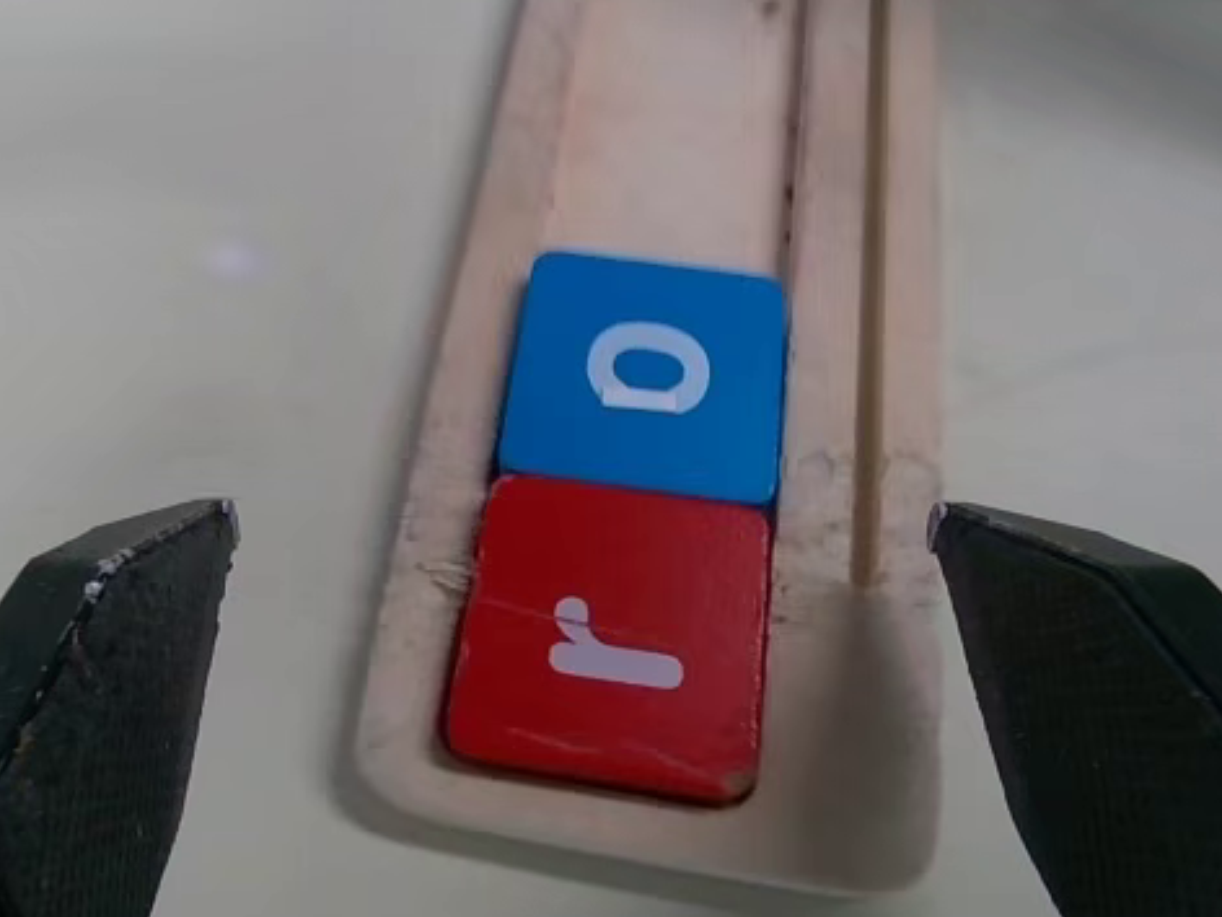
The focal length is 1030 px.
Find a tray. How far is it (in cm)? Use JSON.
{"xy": [700, 68], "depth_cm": 14.6}
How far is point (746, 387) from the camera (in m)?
0.12
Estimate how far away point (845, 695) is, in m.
0.10
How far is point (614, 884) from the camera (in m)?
0.10
